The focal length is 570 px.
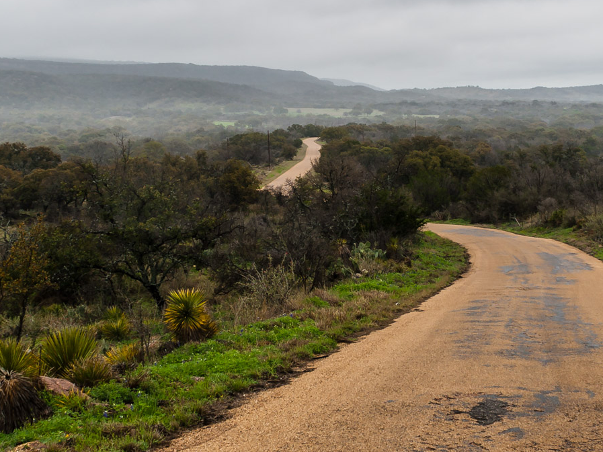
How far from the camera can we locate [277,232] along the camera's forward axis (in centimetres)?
1918

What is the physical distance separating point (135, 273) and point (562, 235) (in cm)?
2463

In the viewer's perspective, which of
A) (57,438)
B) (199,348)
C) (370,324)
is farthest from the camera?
(370,324)

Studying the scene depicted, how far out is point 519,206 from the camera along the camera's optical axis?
140ft

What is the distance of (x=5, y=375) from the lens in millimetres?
7116

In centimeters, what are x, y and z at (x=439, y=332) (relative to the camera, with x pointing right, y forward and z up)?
(265, 1099, -198)

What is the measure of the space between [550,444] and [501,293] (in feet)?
34.3

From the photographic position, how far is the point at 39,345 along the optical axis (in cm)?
916

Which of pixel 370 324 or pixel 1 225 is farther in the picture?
pixel 1 225

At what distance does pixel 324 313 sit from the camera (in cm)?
1187

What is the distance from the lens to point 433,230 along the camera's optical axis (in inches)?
1436

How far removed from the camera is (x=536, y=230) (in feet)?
118

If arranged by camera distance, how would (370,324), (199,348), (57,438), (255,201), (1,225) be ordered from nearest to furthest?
(57,438) → (199,348) → (370,324) → (1,225) → (255,201)

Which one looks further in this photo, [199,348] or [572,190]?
[572,190]

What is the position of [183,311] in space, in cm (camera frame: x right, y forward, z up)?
(-218, 1097, -154)

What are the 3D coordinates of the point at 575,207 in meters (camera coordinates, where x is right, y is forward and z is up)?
(18.00, 36.67, 1.31)

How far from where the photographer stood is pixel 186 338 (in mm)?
10672

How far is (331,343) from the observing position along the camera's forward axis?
10284 mm

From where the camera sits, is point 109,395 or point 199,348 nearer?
point 109,395

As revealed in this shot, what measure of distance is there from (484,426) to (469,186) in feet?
142

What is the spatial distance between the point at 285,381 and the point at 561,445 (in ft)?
12.4

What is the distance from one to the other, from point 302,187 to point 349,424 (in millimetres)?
20589

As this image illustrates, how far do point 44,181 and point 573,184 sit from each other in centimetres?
3748
